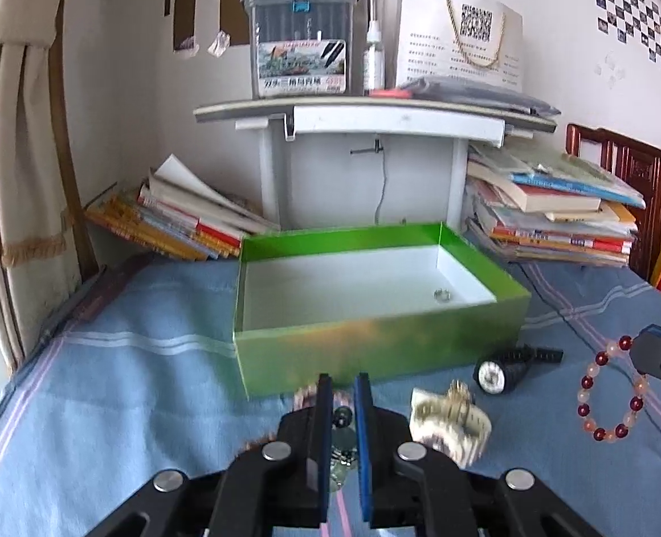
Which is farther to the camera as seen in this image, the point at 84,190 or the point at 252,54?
the point at 84,190

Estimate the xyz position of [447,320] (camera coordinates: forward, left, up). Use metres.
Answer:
(0.287, -0.100, -0.044)

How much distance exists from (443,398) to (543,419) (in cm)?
10.1

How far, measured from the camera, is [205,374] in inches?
12.35

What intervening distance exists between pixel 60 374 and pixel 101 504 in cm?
19.1

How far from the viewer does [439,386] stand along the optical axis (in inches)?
11.72

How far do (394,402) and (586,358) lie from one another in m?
0.238

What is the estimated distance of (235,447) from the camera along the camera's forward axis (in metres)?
0.241

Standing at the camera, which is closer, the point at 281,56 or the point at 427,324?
the point at 427,324

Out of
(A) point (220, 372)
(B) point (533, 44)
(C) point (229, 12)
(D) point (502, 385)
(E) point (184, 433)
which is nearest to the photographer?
(E) point (184, 433)

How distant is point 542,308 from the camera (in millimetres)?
402

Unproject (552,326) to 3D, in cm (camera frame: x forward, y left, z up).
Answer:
(37.0, -27.7, -6.7)

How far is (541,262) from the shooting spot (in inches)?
19.72

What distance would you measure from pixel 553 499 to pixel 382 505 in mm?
38

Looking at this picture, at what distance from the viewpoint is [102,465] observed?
0.210 meters

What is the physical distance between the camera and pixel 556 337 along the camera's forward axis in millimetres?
350

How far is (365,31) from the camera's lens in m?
0.436

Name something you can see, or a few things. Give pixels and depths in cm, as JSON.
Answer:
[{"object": "blue cloth", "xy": [112, 388], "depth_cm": 29.0}, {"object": "green box", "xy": [374, 343], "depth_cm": 28.4}]
